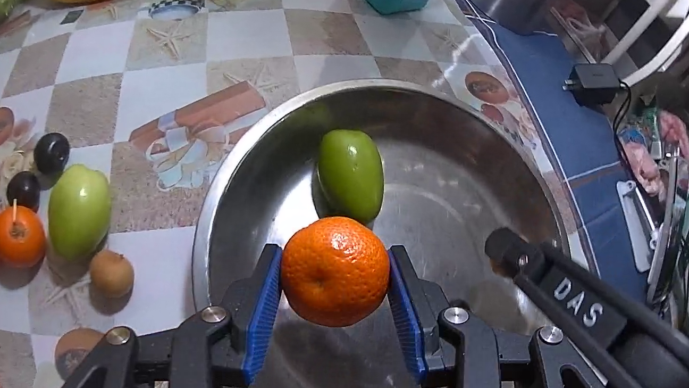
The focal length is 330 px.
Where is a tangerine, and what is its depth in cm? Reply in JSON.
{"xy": [336, 279], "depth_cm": 9.5}
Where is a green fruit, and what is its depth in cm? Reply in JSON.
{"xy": [78, 213], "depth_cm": 12.7}
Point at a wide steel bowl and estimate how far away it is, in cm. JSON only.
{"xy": [219, 197], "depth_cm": 14.8}
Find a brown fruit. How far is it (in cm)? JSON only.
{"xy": [112, 274], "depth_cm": 12.9}
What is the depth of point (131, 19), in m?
0.225
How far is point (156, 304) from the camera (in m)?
0.146
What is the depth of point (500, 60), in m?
0.313
